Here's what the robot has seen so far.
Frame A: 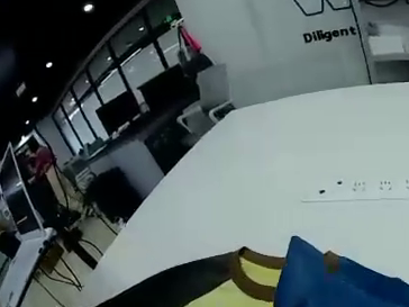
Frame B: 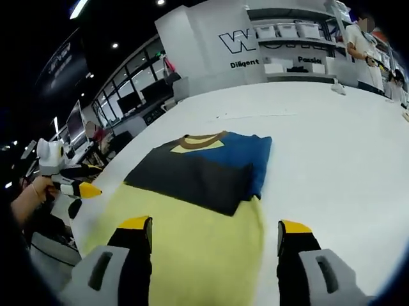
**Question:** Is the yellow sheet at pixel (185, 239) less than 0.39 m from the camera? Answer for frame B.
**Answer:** Yes

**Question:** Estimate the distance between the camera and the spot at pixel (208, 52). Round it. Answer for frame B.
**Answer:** About 1.9 m.

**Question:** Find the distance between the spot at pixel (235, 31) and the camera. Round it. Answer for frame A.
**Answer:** Roughly 2.2 m.

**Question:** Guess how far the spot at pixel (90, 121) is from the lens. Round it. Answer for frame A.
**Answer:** Estimated at 5.2 m.

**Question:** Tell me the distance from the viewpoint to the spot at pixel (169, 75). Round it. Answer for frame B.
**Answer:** The depth is 2.1 m.

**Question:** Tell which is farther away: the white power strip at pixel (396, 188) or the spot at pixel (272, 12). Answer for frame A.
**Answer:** The spot at pixel (272, 12).

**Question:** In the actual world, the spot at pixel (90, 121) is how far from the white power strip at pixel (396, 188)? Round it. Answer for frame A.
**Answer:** The distance is about 5.9 m.

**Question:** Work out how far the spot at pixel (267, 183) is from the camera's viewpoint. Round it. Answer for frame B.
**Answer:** Its depth is about 0.2 m.

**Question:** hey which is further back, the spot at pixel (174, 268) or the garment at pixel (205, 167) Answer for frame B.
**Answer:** The garment at pixel (205, 167) is the farther one.

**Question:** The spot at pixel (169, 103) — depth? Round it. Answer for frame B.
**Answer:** 2.1 m.

